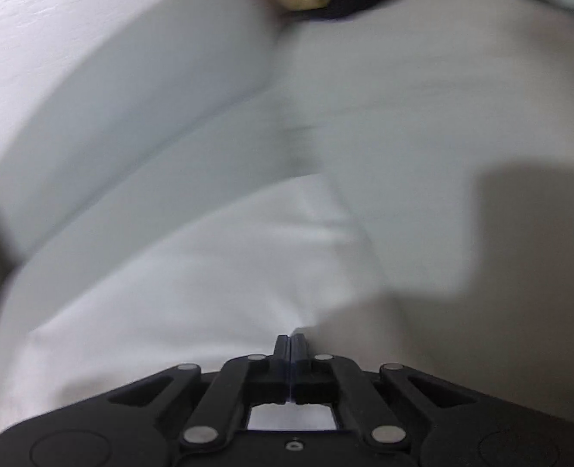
What depth does the camera see point (235, 21) at (inches)? Just the number.
Answer:
17.1
What distance is point (264, 242) from the camera at (inches)? Just the number.
Answer:
7.8
How much farther than point (383, 464) is point (315, 159) from the camera (inches)? Just the number.
Answer:
7.2
Compare the depth of point (89, 35) and point (204, 451). Which is farther?
Answer:
point (89, 35)
How far does point (78, 168) lie from the point of view of this shot (inches)? Just the number.
Answer:
21.0
Distance from point (264, 242) to point (315, 159) (inches)? Just the number.
Answer:
2.9
